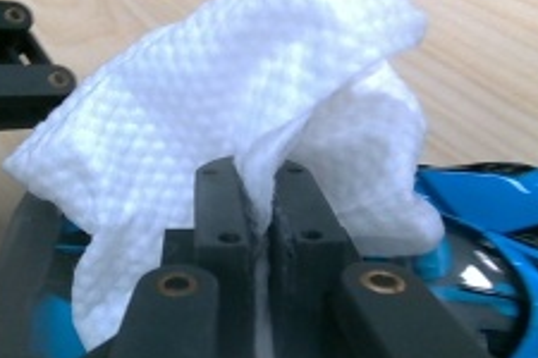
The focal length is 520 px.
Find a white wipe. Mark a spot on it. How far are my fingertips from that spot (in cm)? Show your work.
Where the fingertips would meet: pixel (243, 201), depth ~ 11.2 cm
White wipe: pixel (261, 82), depth ~ 9.6 cm
Forward = object depth - fingertip depth = 9.6 - 11.2 = -1.6 cm
Right of the fingertips ~ 0.2 cm
Down from the fingertips ~ -2.3 cm
Total distance = sqrt(forward**2 + right**2 + down**2) = sqrt((-1.6)**2 + 0.2**2 + (-2.3)**2) = 2.8 cm
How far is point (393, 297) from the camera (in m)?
0.07
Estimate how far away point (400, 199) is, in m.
0.09
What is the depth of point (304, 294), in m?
0.07
